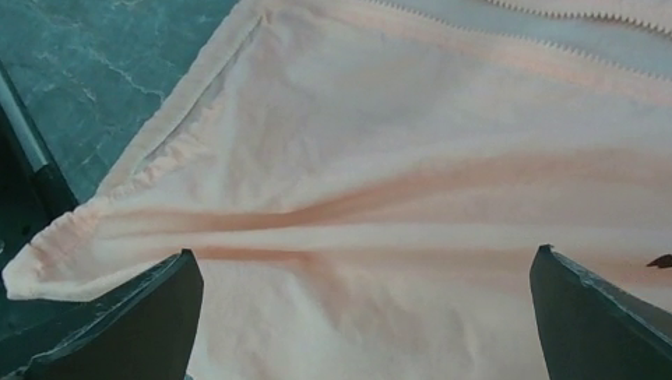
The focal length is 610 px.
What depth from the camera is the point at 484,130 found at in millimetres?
296

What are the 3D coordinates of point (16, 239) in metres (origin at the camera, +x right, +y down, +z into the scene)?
(-0.190, 0.030, 0.370)

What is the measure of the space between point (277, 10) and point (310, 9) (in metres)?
0.020

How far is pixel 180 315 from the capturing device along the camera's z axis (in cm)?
13.3

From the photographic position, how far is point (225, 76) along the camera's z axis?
1.224 ft

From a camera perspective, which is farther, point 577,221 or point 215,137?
point 215,137

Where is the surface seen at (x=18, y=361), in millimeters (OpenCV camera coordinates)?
(-43, 24, 85)

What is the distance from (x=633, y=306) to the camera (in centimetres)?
10.3

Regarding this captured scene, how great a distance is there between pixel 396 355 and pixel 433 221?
6.3 centimetres

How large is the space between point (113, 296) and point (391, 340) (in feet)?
0.564

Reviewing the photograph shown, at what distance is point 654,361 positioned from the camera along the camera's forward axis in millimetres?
82

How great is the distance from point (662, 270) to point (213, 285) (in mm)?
199

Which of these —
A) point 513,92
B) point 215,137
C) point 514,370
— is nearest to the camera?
point 514,370

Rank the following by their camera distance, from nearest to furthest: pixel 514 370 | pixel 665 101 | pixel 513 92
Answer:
pixel 514 370 → pixel 665 101 → pixel 513 92

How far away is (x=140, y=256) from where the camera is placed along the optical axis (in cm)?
31.8

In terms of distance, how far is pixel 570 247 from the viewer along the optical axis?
0.241m

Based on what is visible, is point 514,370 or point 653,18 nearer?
point 514,370

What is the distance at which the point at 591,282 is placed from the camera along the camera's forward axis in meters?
0.115

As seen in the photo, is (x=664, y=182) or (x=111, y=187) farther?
(x=111, y=187)

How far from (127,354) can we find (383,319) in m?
0.178

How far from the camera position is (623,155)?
0.263 m

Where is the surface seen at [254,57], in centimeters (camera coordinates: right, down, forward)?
(-4.4, -7.3, 34.1)

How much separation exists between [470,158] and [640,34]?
10.4 cm
